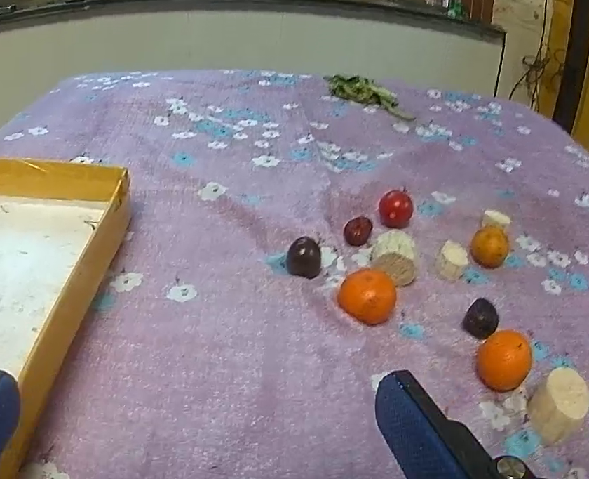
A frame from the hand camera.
Prompt: What's the depth of the empty yellow-rimmed tray at 91,270 in this frame, in centimetres? Format: JSON
Response: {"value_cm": 23.4}

Prompt: By how much does the camera's distance to the purple flowered tablecloth at 238,439 exceed its distance to the spot at 86,472, in centimetres? Format: JSON
Response: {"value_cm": 2.9}

Prompt: What's the depth of the red tomato at 396,207 in this frame, in centimetres? Format: JSON
Response: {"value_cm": 33.9}

Prompt: In this picture, how far from the camera is the spot at 471,160, in centimetres? Format: JSON
Response: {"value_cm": 49.5}

Prompt: Please compute the straight-line distance between the empty yellow-rimmed tray at 91,270 and the spot at 548,188. (in centimetres) Format: JSON
Response: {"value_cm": 50.2}

Prompt: Estimate depth: the spot at 548,188. (in centimetres) Format: JSON
Response: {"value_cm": 46.5}

Prompt: how much further is the spot at 80,10 than the spot at 272,219 from the cam
(in centimetres) Format: JSON
Response: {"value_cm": 76.7}

Prompt: How far from the camera would you say the spot at 381,247 is, in centimetres? Format: JSON
Response: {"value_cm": 28.4}

